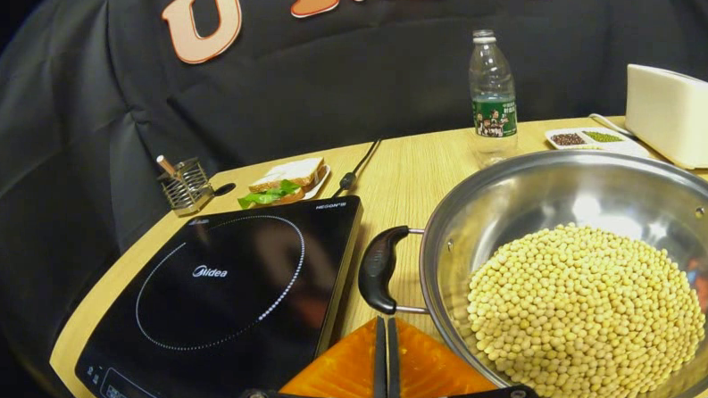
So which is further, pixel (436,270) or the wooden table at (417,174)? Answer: the wooden table at (417,174)
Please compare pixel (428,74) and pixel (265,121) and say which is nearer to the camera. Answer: pixel (428,74)
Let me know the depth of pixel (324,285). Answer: around 7.6 in
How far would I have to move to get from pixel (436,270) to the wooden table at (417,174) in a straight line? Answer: around 12.0 in
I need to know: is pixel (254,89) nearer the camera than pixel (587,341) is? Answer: no
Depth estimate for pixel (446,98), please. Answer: around 23.9 in
